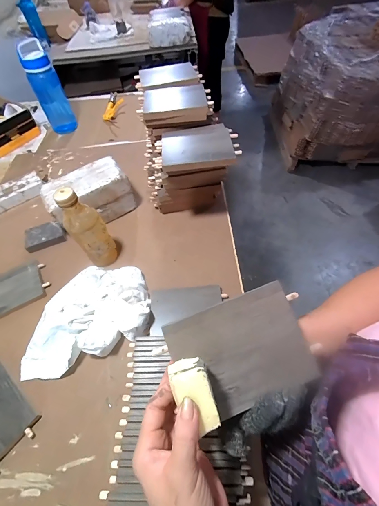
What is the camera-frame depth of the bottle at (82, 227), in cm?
53.5
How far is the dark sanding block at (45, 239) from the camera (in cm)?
65.5
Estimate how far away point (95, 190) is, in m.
0.60
